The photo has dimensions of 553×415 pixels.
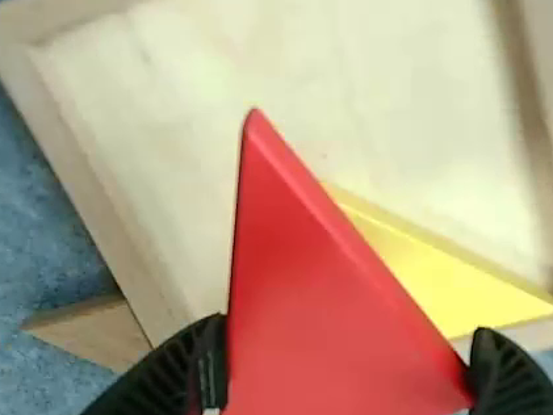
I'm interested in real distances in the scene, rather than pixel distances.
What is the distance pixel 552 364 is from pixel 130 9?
0.145m

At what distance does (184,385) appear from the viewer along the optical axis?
10.1cm

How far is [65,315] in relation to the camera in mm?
163

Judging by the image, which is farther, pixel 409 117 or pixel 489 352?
pixel 409 117

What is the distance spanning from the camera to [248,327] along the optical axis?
111 mm

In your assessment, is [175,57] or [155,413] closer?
[155,413]

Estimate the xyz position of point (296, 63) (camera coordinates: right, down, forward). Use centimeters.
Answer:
(0.5, -3.3, 13.5)

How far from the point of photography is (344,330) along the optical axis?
104 millimetres

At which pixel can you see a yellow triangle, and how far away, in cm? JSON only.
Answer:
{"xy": [443, 279], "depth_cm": 14.8}

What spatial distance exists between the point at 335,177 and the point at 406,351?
0.054 metres

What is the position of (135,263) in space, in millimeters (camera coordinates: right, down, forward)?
(-36, 14, 154)

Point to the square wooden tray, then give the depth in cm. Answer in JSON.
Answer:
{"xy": [325, 55], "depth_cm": 13.4}

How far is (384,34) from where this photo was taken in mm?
132

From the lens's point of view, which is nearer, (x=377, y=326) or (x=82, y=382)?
(x=377, y=326)

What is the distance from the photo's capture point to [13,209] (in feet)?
0.522

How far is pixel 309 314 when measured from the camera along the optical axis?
10.4 cm

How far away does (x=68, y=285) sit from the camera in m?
0.168

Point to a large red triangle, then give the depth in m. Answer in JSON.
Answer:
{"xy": [311, 330], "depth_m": 0.106}

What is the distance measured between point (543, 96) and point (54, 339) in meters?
0.139

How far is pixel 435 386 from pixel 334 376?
0.019 meters
